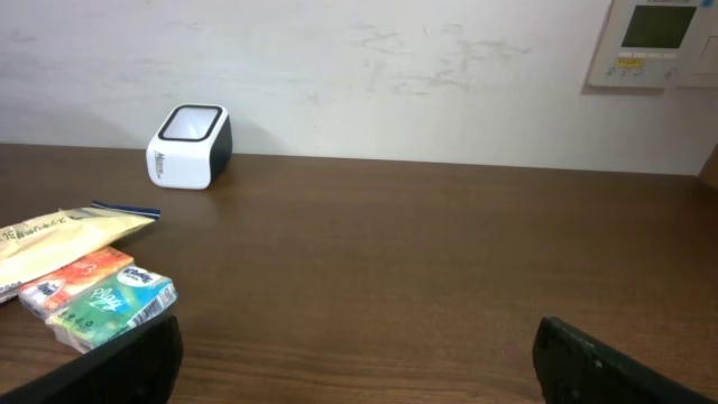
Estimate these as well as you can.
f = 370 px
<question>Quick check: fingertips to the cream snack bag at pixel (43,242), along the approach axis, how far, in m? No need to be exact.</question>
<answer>0.21</answer>
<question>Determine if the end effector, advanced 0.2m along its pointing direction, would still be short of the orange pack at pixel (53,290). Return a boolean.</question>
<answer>false</answer>
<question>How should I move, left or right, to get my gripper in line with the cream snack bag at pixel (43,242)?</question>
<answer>left</answer>
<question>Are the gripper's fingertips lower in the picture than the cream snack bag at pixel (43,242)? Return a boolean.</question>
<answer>true</answer>
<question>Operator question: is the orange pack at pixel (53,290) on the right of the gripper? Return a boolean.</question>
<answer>false</answer>
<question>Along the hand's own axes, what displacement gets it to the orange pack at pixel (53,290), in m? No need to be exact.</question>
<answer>left 0.25, down 0.12 and forward 0.17</answer>
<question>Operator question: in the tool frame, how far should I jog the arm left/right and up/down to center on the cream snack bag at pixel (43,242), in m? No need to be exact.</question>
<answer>left 0.29 and down 0.10</answer>
